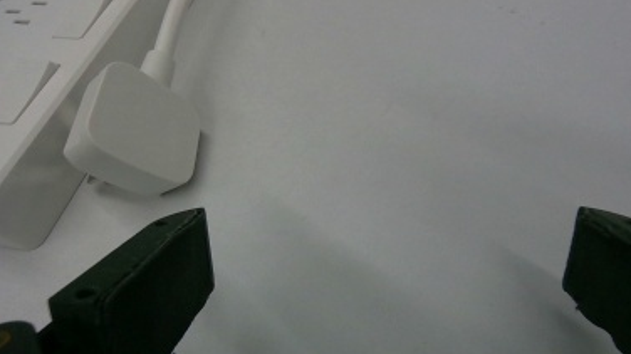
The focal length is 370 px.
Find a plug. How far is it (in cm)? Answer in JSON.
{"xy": [131, 140], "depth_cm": 11.4}
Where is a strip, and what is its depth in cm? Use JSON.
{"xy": [41, 86], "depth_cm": 13.1}
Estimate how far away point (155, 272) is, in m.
0.066
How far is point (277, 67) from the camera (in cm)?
16.3
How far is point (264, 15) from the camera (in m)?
0.183
